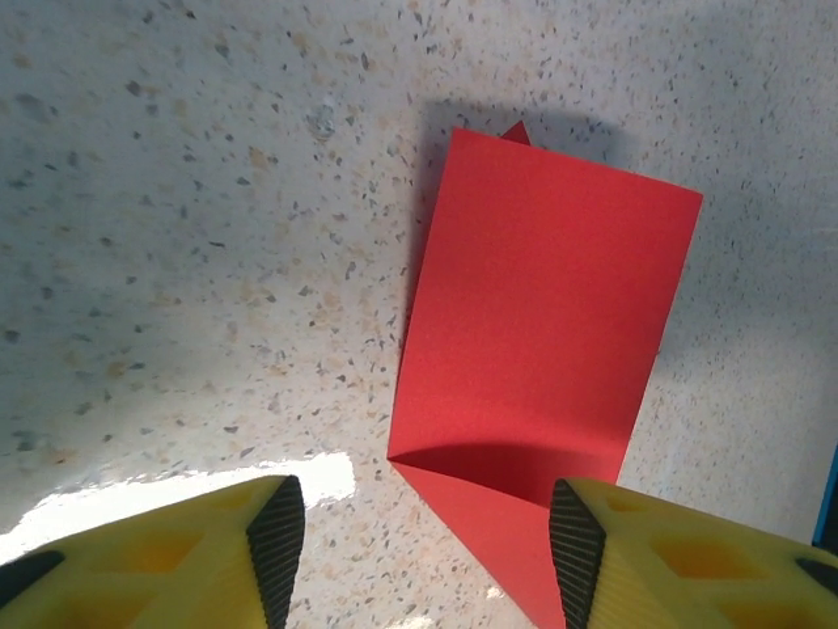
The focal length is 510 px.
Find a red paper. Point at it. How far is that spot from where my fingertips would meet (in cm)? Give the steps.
Where the fingertips would meet: at (425, 501), depth ≈ 9.3 cm
Red paper: at (551, 267), depth ≈ 15.2 cm
Ahead = object depth - fingertip depth = 15.2 - 9.3 = 5.9 cm
Right of the fingertips ≈ 3.8 cm
Down from the fingertips ≈ -4.8 cm
Total distance = √(ahead² + right² + down²) = √(5.9² + 3.8² + (-4.8)²) = 8.5 cm
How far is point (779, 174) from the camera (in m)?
0.307
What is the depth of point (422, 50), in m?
0.136
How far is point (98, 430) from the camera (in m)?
0.104
